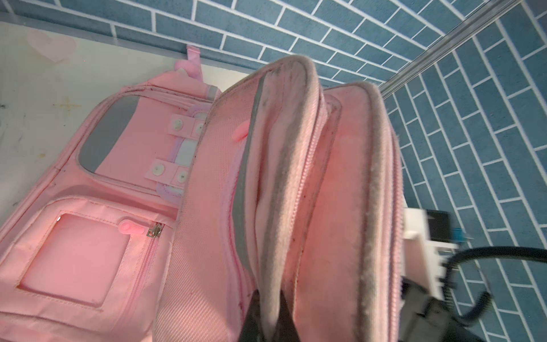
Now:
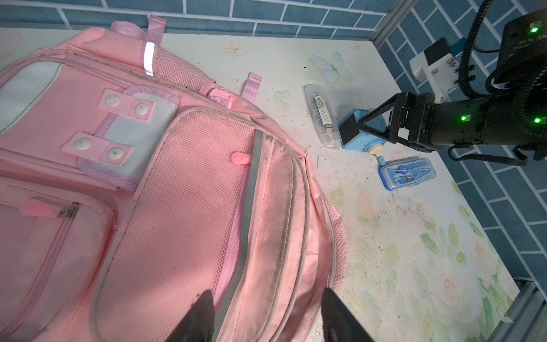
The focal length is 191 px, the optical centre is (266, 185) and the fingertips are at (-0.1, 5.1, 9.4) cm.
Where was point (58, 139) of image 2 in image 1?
[141, 165]
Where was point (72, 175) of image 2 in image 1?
[150, 196]
